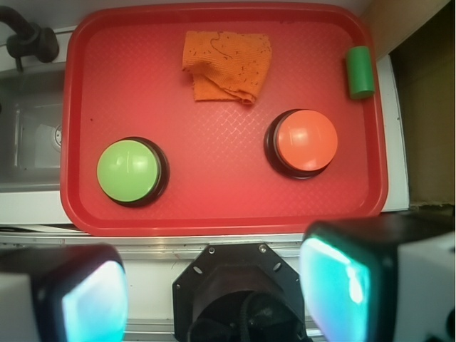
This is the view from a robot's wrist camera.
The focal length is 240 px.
Width-wise, the crumpled orange terry-cloth rag at (228, 66) comes in at 100 mm.
The distance from the camera to the crumpled orange terry-cloth rag at (228, 66) is 276 mm.
